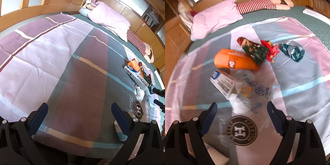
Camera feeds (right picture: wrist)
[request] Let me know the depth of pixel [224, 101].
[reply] 20.8 centimetres
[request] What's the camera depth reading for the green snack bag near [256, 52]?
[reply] 20.4 centimetres
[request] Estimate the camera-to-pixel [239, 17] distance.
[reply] 49.1 centimetres
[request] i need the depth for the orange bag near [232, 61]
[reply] 21.2 centimetres
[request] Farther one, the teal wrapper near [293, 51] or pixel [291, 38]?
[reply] pixel [291, 38]
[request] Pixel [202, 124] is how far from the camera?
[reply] 6.2 centimetres
